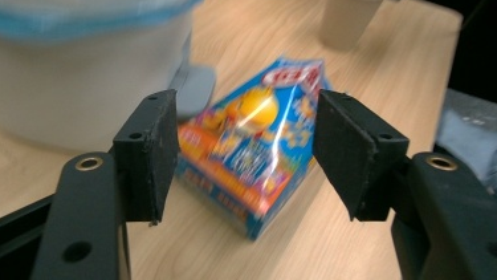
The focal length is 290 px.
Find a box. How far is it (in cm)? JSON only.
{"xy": [257, 126], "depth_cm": 21.3}
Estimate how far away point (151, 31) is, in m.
0.175
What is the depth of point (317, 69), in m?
0.258
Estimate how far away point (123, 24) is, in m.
0.142
